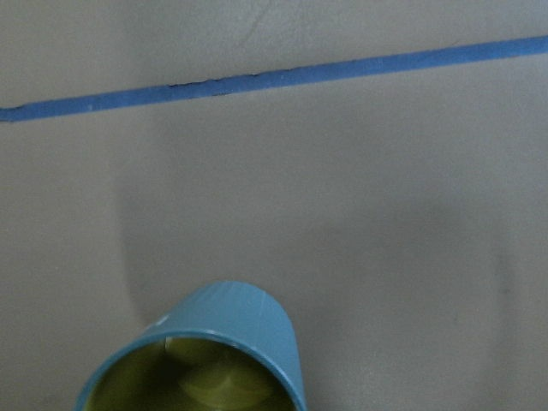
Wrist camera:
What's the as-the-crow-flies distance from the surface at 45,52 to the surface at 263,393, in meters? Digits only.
0.235
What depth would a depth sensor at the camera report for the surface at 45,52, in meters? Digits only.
0.232
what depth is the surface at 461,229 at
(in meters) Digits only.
0.227
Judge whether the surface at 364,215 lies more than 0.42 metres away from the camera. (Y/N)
N
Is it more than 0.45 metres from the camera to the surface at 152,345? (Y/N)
N
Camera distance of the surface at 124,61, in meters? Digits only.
0.231
